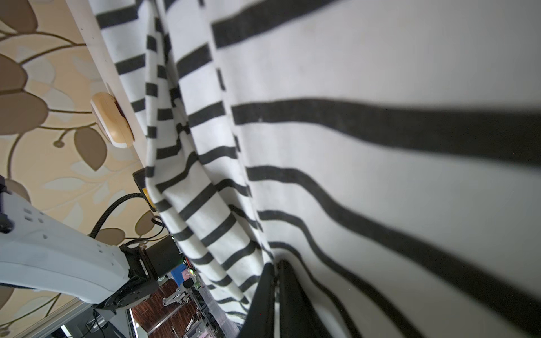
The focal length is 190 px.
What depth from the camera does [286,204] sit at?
76 mm

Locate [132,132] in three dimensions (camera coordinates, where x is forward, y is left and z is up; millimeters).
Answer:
(409, 305, 68)

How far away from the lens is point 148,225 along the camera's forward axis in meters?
0.708

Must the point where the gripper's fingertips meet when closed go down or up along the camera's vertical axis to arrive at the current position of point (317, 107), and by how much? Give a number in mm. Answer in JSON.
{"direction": "up", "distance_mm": 64}

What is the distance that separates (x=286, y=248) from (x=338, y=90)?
0.223 ft

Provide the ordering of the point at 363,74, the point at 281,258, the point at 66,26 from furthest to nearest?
the point at 66,26 → the point at 281,258 → the point at 363,74

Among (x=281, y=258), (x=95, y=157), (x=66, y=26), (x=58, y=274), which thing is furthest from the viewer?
(x=95, y=157)

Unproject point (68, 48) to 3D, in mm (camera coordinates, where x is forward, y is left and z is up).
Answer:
(436, 472, 253)

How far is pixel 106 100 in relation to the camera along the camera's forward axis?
1.225 ft

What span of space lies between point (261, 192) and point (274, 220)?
0.044ft

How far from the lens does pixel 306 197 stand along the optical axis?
0.065 metres

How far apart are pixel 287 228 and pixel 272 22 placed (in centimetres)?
6.8

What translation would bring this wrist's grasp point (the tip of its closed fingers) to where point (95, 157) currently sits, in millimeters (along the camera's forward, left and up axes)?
(439, 504, 75)

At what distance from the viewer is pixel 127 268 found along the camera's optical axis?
1.142 ft

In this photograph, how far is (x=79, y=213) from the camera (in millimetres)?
550

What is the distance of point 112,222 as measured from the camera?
621mm

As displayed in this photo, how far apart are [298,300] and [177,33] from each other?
10.4 centimetres

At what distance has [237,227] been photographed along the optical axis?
0.116 m

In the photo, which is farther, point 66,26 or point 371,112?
point 66,26

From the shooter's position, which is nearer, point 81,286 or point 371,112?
point 371,112

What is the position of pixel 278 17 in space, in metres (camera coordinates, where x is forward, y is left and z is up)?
(0.044, -0.001, 0.033)

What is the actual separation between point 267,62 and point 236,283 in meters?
0.128

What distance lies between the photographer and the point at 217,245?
11.6 cm

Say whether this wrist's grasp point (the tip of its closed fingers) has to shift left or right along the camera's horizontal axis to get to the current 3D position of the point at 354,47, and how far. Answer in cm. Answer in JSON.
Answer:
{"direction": "right", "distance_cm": 1.7}

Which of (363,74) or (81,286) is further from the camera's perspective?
(81,286)

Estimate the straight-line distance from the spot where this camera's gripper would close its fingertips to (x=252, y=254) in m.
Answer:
0.024

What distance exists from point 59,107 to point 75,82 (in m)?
0.067
